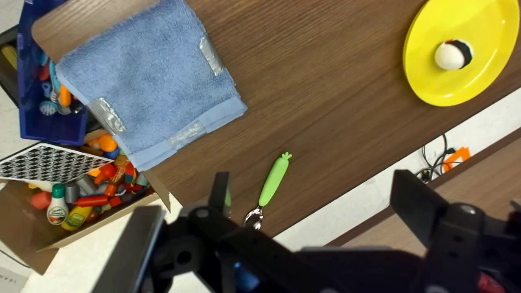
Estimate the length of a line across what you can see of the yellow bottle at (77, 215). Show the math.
Real size ≈ 9.9 cm
Edges: (68, 230), (83, 207)
Apparent size = √((83 − 68)² + (230 − 207)²) = 27 px
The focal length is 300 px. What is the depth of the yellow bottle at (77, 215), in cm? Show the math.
Depth = focal length × real size ÷ apparent size = 300 × 9.9 ÷ 27 = 110.0 cm
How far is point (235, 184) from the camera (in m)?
0.463
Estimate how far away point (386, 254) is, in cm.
9.1
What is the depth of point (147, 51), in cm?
34.2
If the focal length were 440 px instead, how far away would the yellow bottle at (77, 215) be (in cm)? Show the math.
Depth = focal length × real size ÷ apparent size = 440 × 9.9 ÷ 27 = 161.3 cm
